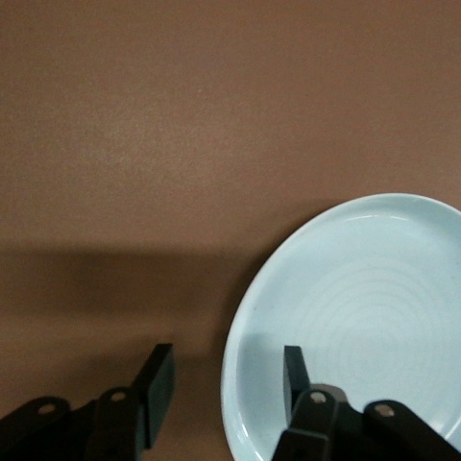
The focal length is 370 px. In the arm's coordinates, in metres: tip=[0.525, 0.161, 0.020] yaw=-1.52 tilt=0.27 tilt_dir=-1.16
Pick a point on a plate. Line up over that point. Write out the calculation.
Plate: at (393, 292)
Going straight down, the gripper lands at: (226, 358)
Offset right in the picture ≈ 0.099 m
Offset up in the picture ≈ 0.023 m
Picture right, in the arm's axes = (cos(yaw), sin(yaw)) = (cos(-1.52), sin(-1.52)) = (0.051, -0.999)
Picture up, in the arm's axes = (-sin(yaw), cos(yaw)) = (0.999, 0.051)
Move = offset right * picture right + offset up * picture up = 0.099 * (0.051, -0.999) + 0.023 * (0.999, 0.051) = (0.028, -0.098) m
New position = tip + move = (0.525, 0.161) + (0.028, -0.098) = (0.553, 0.063) m
Distance to move = sqrt(0.028^2 + (-0.098)^2) = 0.102 m
Lined up before moving (within 0.02 m)? 0.102 >= 0.02, so no
